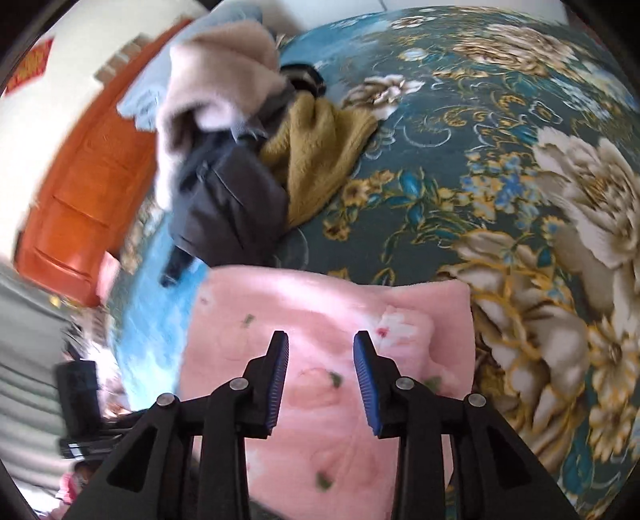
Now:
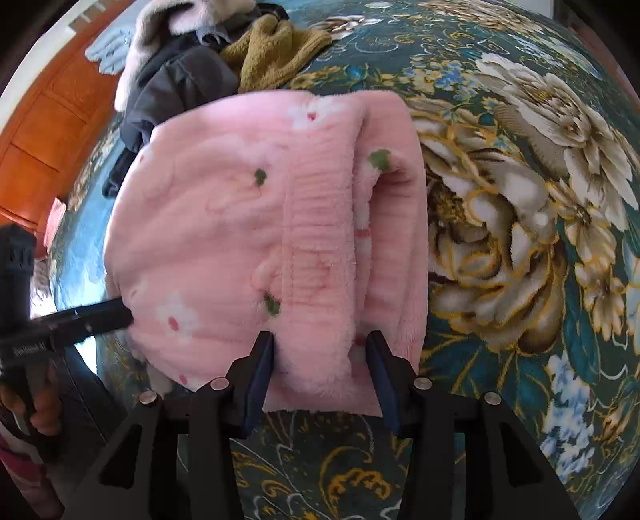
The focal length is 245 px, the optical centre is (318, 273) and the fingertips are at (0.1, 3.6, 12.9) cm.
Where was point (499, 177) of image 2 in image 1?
[544, 337]
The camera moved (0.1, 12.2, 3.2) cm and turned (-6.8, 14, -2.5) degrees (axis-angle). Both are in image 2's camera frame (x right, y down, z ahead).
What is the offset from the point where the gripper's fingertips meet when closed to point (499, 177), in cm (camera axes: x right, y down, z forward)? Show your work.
Same point in image 1: (544, 337)
Lens distortion: too large to triangulate
Depth ≈ 14.8 cm
Right of the camera ≈ 14.8 cm
Down from the camera ≈ -7.8 cm
Offset = (right, down, depth) − fingertips = (14.8, -7.8, 14.8) − (0.1, 3.6, 12.9) = (14.7, -11.4, 1.9) cm
Is that point where the fingertips would close? no
